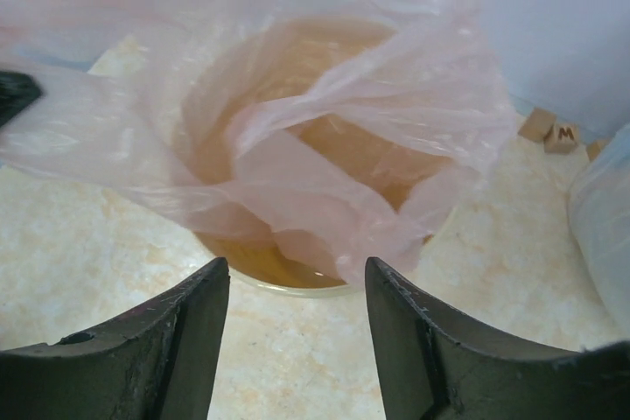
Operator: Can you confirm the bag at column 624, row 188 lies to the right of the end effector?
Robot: Yes
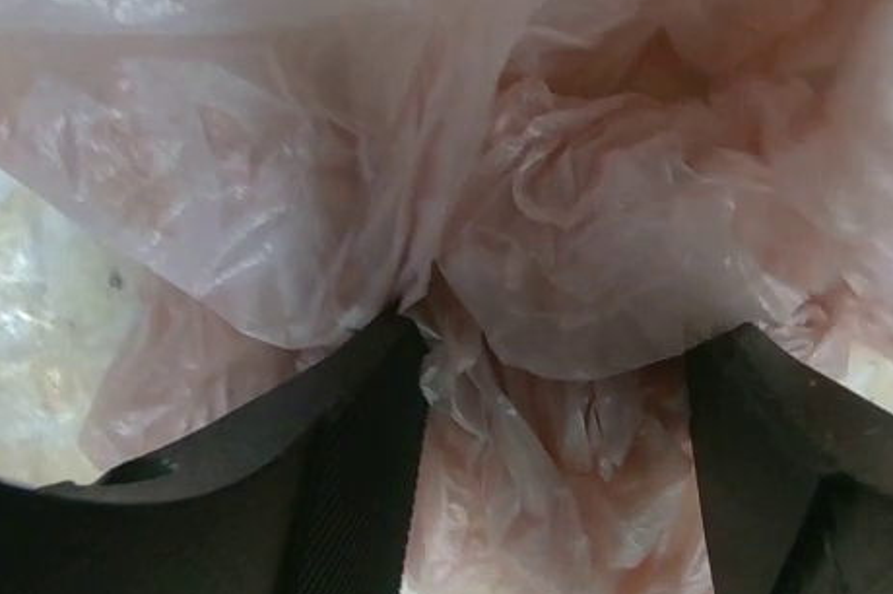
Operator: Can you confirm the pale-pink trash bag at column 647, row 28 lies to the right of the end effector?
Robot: Yes
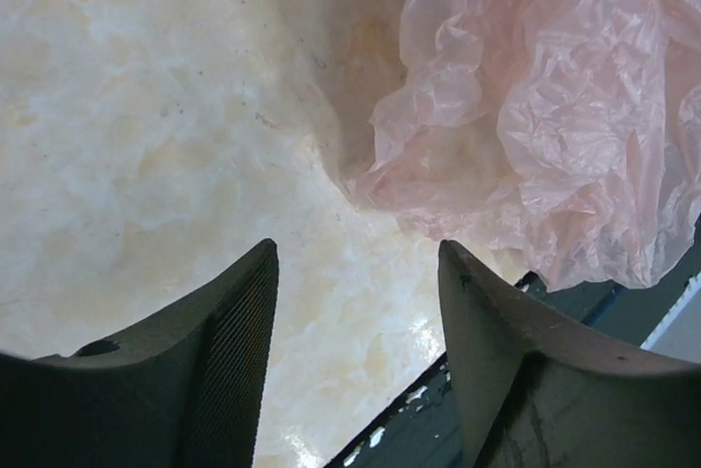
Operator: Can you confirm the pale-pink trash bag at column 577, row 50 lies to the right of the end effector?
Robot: Yes
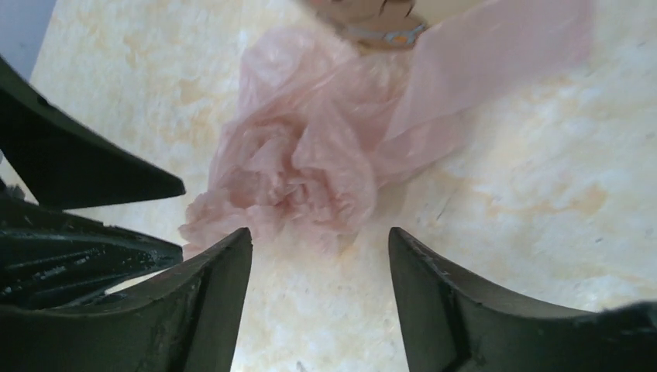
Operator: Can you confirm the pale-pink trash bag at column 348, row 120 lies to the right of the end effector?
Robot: Yes
